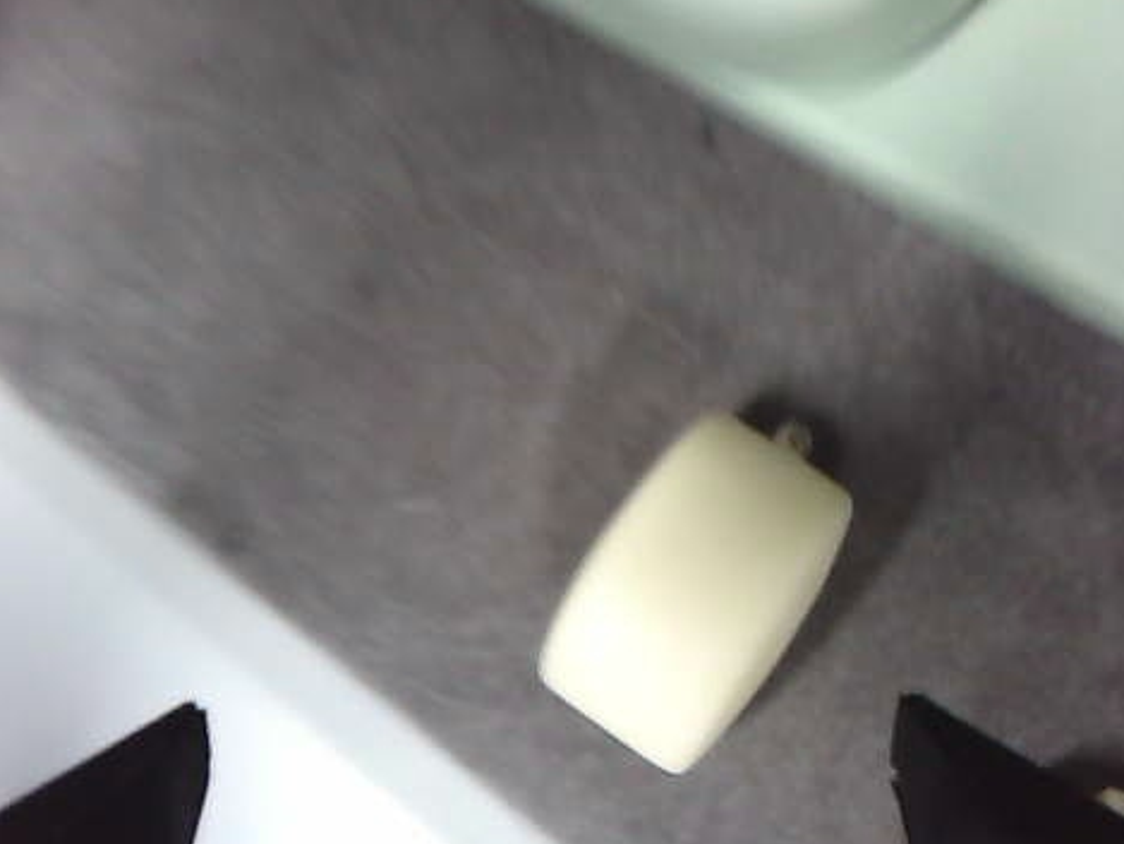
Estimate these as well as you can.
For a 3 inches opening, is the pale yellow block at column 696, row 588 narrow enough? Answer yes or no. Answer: Yes
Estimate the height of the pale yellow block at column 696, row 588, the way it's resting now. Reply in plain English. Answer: It's 1.6 inches tall.
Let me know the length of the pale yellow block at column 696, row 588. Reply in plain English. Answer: Probably 2.3 inches.
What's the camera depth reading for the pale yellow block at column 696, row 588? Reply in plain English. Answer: It's 6.9 inches away.
